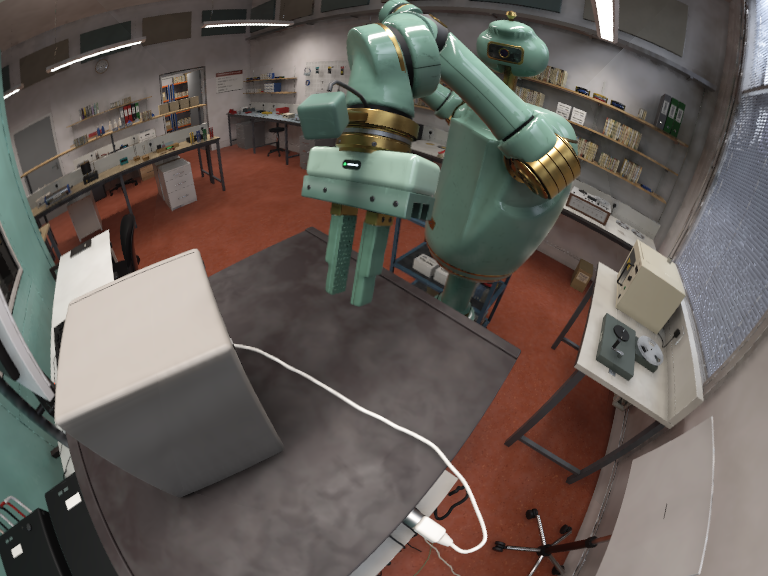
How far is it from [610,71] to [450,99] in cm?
283.4

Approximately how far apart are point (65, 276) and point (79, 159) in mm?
5016

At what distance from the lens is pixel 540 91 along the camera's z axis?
2421 millimetres

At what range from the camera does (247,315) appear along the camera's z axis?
38.0 centimetres

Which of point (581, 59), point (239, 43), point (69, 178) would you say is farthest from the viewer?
point (239, 43)

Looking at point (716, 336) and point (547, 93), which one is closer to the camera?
point (716, 336)

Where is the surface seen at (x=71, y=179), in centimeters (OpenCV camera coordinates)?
(-414.0, -143.7, 216.3)

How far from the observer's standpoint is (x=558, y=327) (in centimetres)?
235.9

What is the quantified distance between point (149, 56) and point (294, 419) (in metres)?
7.339

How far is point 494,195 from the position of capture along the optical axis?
56.3 centimetres

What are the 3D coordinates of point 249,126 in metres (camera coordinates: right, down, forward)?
(-2.998, -3.600, 5.487)

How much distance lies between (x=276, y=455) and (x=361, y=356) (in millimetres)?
154

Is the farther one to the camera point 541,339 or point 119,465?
point 541,339

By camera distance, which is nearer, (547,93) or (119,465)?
(119,465)

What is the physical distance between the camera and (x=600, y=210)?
2160 millimetres

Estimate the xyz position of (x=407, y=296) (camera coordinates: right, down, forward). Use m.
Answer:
(0.035, 0.013, 0.441)

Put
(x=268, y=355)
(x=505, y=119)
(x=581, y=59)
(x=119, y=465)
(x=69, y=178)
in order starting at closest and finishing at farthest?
(x=119, y=465) < (x=268, y=355) < (x=505, y=119) < (x=581, y=59) < (x=69, y=178)

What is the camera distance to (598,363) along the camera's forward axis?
3.278 ft

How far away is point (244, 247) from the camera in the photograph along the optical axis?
283.0 cm

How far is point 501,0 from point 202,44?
5.994 m

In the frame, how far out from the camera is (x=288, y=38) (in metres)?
4.143

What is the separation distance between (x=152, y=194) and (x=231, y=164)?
5.486 feet

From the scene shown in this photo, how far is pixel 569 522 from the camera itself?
1110 millimetres
